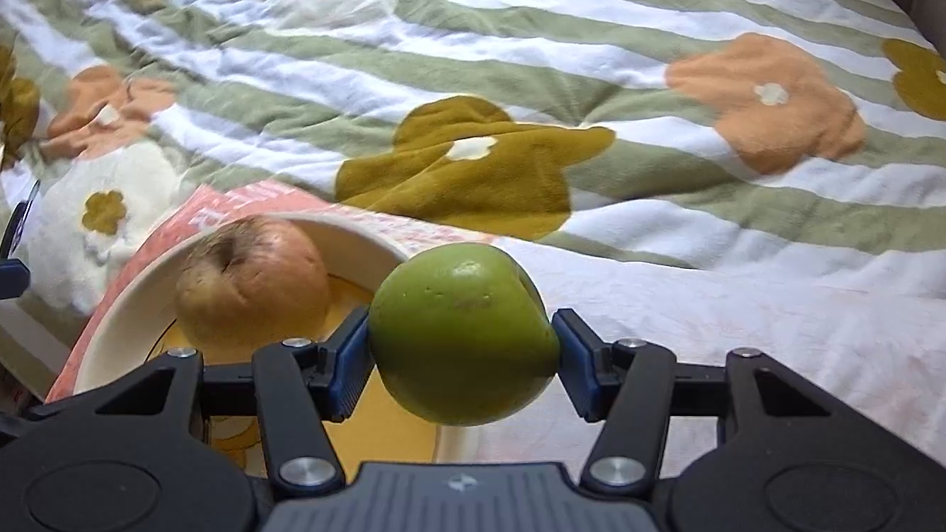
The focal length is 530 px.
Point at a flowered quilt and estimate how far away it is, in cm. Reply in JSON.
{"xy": [675, 95], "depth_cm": 61.4}
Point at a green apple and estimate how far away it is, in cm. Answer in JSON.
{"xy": [463, 338], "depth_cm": 11.4}
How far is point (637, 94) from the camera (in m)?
0.63
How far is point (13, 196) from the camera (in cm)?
60.6
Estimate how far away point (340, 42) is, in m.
0.76
